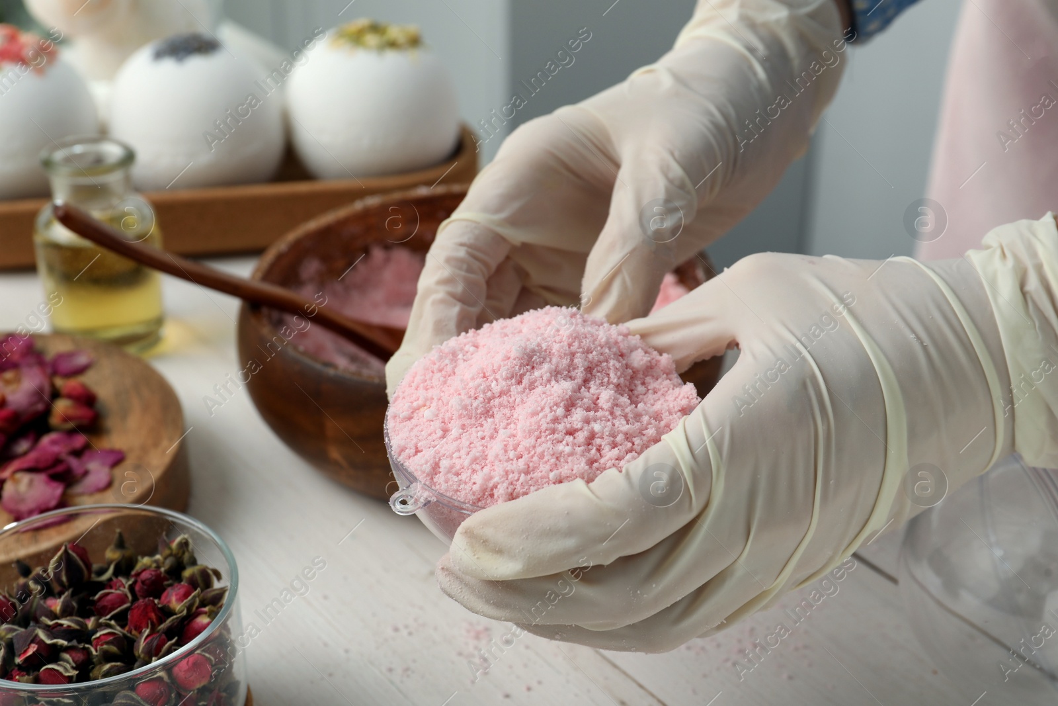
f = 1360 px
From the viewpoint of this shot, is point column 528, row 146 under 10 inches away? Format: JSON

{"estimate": false}

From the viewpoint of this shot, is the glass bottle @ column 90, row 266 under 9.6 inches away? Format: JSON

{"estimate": false}

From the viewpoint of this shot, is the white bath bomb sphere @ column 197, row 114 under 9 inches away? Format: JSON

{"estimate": false}

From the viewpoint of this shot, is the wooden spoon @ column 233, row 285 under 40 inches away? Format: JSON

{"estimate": true}

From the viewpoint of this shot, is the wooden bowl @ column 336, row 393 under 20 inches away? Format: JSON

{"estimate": true}

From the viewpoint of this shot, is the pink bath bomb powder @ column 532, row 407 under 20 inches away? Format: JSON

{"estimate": true}

